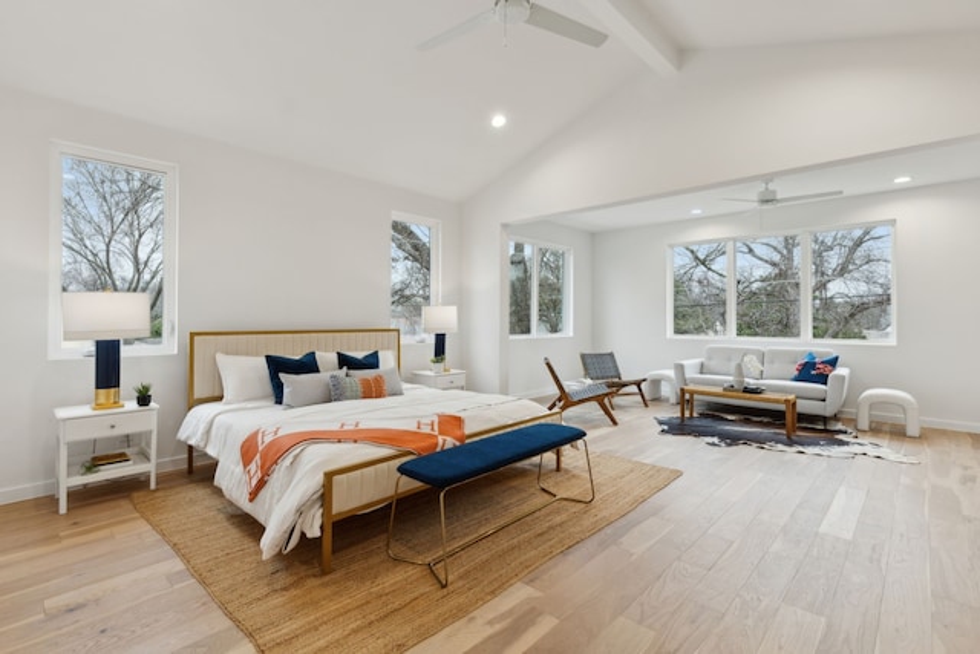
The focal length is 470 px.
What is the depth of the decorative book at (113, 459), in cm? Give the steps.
Opposite edges: (90, 462), (130, 455)
Physical size ≈ 28.4 cm
Apparent size = √((130 - 90)² + (462 - 455)²) = 41 px
Distance = focal length · physical size / apparent size = 470 · 28.4 / 41 = 325.6 cm
